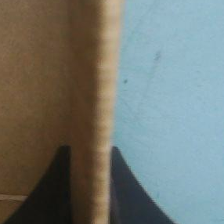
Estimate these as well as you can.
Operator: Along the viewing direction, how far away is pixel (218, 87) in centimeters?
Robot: 36.0
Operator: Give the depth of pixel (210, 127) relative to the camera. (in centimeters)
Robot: 35.9
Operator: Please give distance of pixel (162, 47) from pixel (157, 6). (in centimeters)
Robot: 3.9
